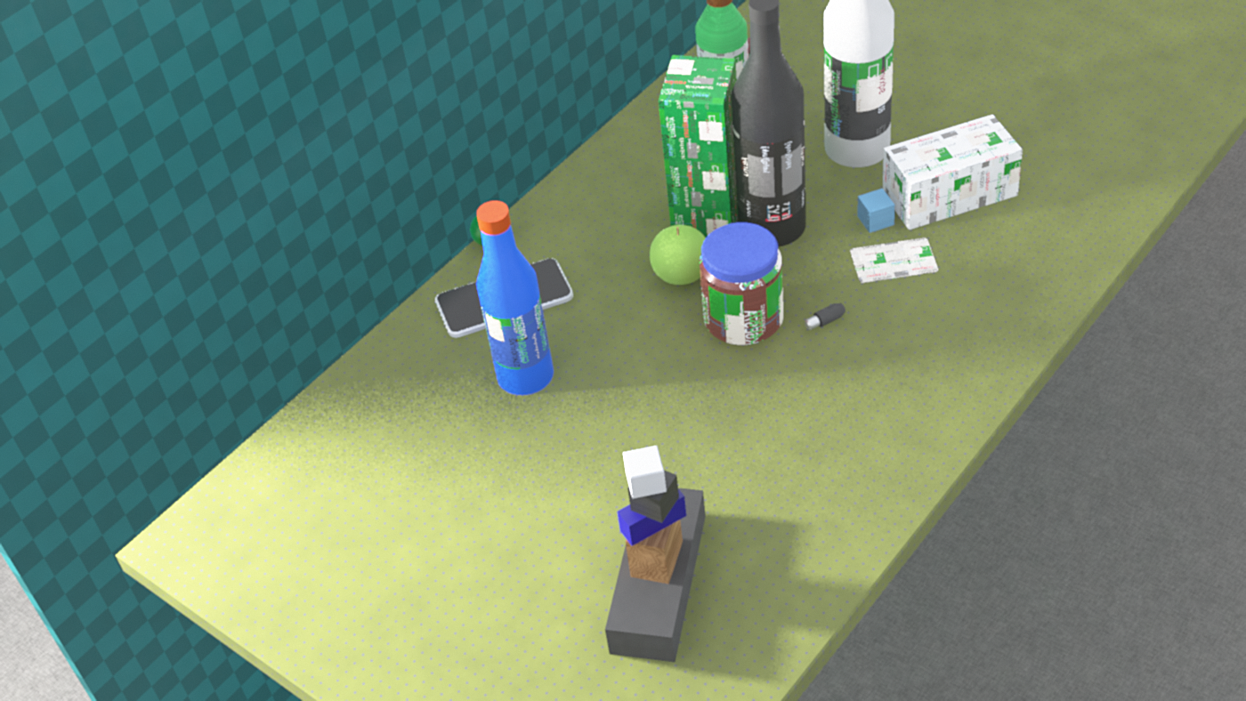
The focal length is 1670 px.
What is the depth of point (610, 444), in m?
1.681
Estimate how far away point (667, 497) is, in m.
1.444
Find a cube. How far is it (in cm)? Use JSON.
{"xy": [644, 471], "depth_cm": 141.5}
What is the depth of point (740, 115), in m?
1.734
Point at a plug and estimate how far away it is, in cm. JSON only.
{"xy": [825, 316], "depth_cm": 175.4}
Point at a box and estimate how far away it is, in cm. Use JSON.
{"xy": [951, 171], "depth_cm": 181.1}
